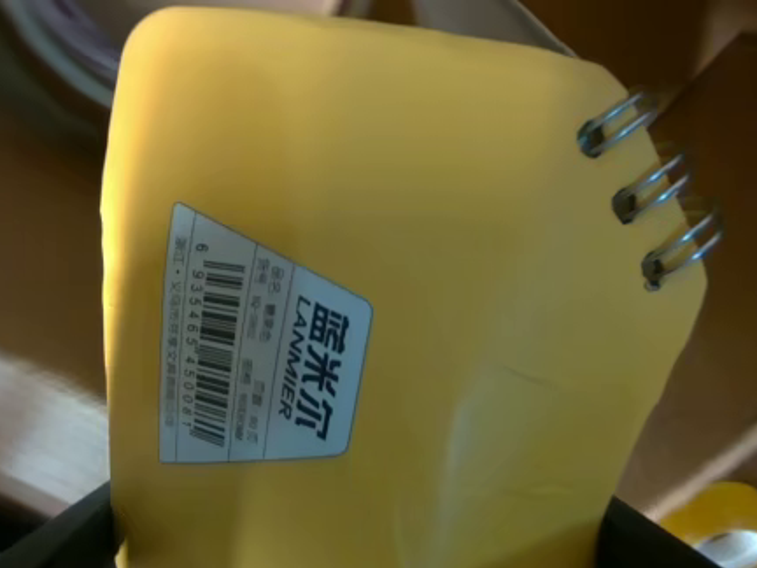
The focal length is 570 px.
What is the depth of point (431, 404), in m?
0.07
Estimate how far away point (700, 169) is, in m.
0.18
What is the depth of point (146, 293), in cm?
7.2
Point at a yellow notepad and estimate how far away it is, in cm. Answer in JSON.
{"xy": [396, 340], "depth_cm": 7.0}
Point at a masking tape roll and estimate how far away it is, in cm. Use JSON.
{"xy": [728, 523], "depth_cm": 25.0}
